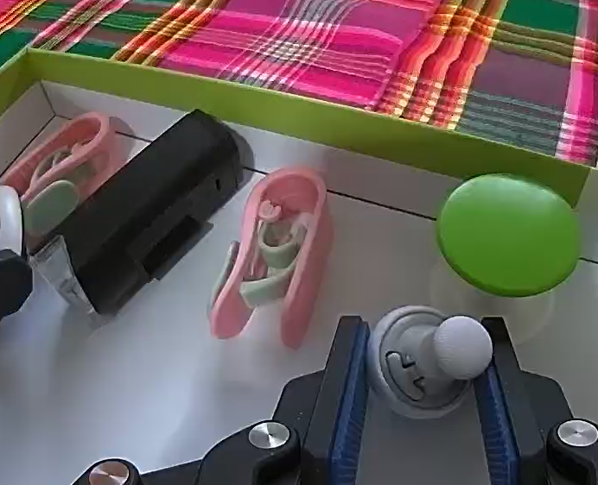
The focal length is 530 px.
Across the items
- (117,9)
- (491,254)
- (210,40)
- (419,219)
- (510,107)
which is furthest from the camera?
(117,9)

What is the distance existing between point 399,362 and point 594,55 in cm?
17.2

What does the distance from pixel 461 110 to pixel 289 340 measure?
0.104 meters

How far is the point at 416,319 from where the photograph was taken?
11.2 cm

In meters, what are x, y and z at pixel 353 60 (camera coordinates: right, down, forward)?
(0.020, -0.072, 0.203)

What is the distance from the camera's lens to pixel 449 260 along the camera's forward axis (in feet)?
0.359

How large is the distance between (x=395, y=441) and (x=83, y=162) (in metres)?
0.126

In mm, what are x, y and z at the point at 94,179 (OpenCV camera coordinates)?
(-70, -20, 170)

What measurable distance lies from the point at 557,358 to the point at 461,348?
46 millimetres

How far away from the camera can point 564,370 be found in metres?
0.118

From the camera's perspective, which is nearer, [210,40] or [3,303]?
[3,303]

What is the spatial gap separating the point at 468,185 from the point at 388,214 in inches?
1.48

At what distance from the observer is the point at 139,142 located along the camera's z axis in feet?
0.602

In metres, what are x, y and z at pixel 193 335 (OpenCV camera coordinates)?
(-0.029, 0.025, 0.140)

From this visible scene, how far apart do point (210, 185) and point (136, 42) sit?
0.126 meters

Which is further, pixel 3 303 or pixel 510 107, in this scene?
pixel 510 107

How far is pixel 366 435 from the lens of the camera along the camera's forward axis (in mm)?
119

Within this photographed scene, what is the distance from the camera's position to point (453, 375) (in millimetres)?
94

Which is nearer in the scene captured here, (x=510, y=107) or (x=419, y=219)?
(x=419, y=219)

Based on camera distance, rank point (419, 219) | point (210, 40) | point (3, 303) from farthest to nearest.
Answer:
point (210, 40), point (419, 219), point (3, 303)

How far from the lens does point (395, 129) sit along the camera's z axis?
0.427ft

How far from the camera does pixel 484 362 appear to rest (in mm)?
92

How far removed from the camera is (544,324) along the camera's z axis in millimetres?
125
